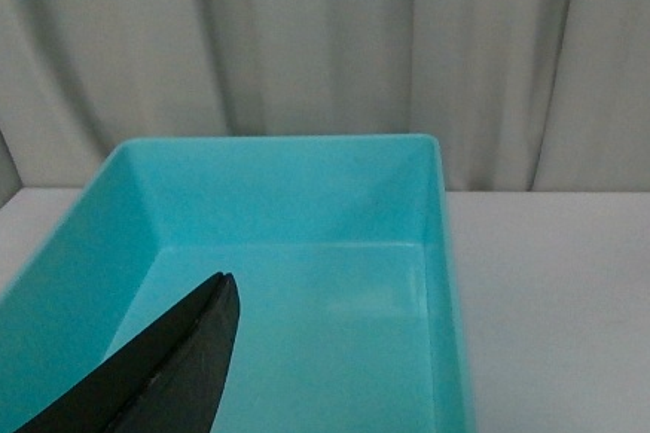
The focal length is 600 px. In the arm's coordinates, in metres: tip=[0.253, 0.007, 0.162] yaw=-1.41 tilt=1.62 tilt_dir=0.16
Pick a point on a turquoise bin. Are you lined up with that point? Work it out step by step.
Turquoise bin: pixel (329, 368)
Spot straight below the gripper: below the image
Offset right in the image ≈ -0.059 m
Offset up in the image ≈ 0.202 m
Image right, in the arm's axes = (cos(yaw), sin(yaw)) = (cos(-1.41), sin(-1.41)) = (0.160, -0.987)
Image up, in the arm's axes = (-sin(yaw), cos(yaw)) = (0.987, 0.160)
Move = offset right × image right + offset up × image up = -0.059 × (0.160, -0.987) + 0.202 × (0.987, 0.160) = (0.190, 0.091) m
Target = tip + move = (0.253, 0.007) + (0.190, 0.091) = (0.443, 0.098) m
Distance to move = √(0.190² + 0.091²) = 0.211 m
Lined up (within 0.02 m)? 0.211 ≥ 0.02, so no
